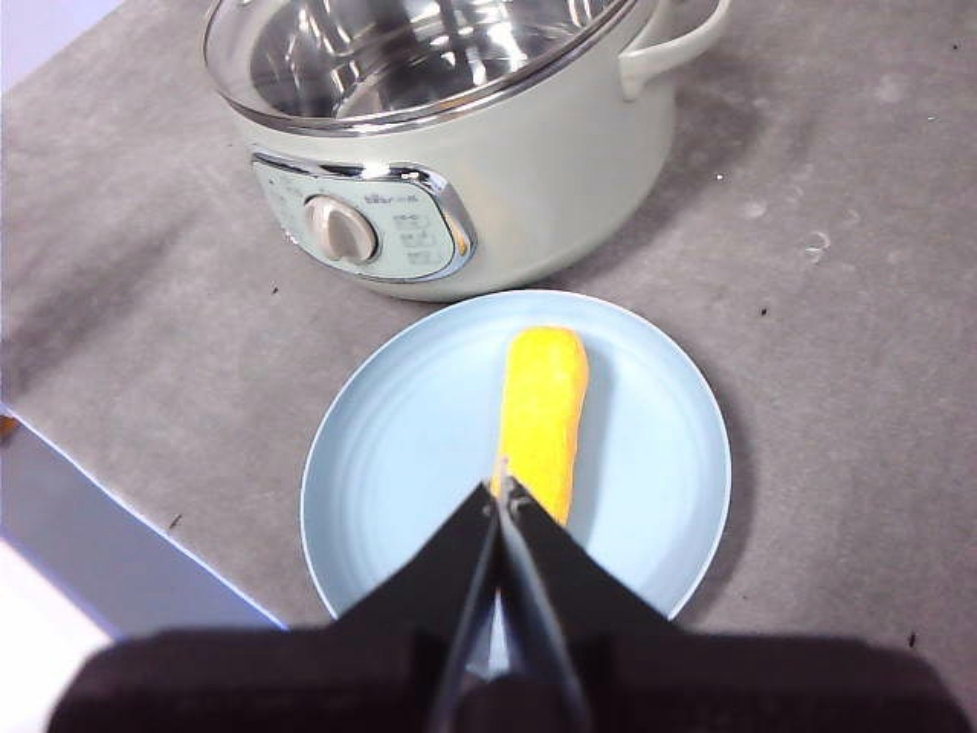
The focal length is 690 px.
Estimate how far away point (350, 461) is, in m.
0.356
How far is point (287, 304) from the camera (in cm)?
44.5
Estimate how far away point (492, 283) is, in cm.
37.4
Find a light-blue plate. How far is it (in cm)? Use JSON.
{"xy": [397, 458], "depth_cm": 35.7}
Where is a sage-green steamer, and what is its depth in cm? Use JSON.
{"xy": [521, 170], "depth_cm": 31.9}
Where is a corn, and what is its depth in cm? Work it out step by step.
Pixel: (547, 416)
Edge pixels: (501, 416), (578, 427)
Size in the image = sqrt((578 - 501)**2 + (427 - 416)**2) = 78 px
Actual size ~ 3.7 cm
Distance = focal length * actual size / size in the image = 690 * 3.7 / 78 = 32.7 cm
